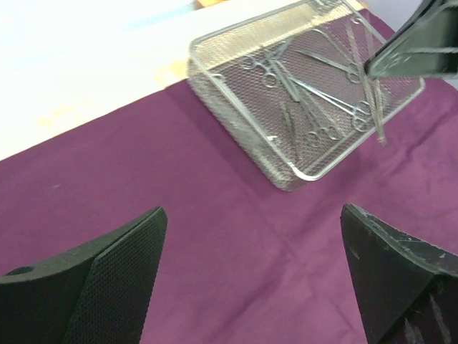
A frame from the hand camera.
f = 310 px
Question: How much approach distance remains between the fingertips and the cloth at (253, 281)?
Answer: ~5.8 cm

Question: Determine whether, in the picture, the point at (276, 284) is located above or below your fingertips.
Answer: below

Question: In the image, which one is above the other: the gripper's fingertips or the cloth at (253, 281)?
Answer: the gripper's fingertips

